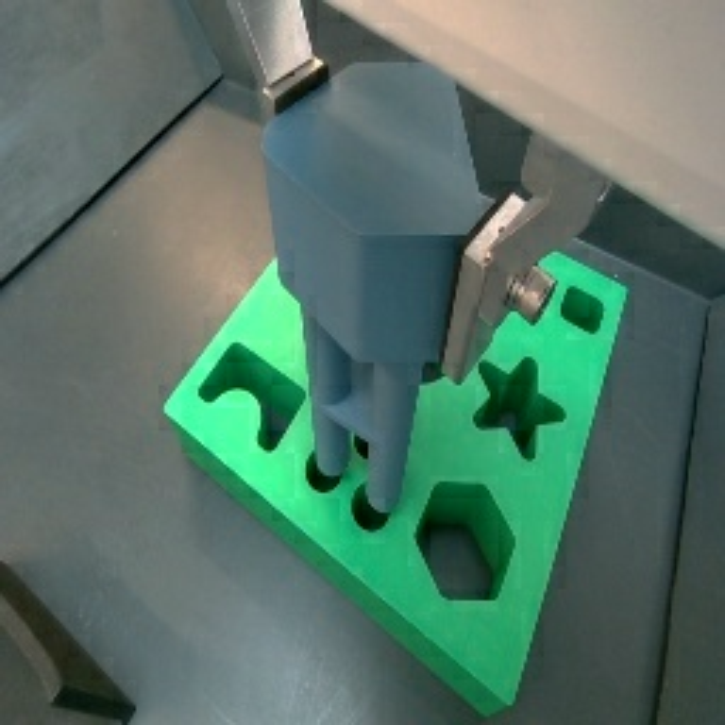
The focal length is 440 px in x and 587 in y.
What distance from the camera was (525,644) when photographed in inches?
8.60

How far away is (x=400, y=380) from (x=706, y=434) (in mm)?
275

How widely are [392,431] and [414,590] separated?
0.082 metres

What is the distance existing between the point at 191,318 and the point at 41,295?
0.141m

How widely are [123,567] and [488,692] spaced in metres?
0.230

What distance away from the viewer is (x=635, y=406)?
0.334 m

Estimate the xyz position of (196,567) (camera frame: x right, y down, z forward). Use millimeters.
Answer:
(-103, 101, 286)

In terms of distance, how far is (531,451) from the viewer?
0.273 metres

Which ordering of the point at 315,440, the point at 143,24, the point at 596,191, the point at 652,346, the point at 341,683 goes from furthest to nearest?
the point at 143,24 → the point at 652,346 → the point at 341,683 → the point at 315,440 → the point at 596,191

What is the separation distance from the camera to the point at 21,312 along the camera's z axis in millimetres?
382

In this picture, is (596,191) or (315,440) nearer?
(596,191)

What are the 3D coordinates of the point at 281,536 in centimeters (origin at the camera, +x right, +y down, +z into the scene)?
(-4.7, 8.5, 28.6)

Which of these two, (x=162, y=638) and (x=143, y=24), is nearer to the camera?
(x=162, y=638)

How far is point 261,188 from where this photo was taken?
45.3cm

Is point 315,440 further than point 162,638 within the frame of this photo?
No

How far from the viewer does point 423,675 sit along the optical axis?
257 mm

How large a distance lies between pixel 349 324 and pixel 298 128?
0.163 ft

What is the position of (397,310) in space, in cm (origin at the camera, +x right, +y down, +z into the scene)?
(1.3, -1.2, 13.4)

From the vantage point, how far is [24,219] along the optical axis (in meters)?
0.406

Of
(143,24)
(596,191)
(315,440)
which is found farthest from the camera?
(143,24)

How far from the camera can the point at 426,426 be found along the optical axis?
0.272m

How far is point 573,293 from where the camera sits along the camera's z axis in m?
0.325

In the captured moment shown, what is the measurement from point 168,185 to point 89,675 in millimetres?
350
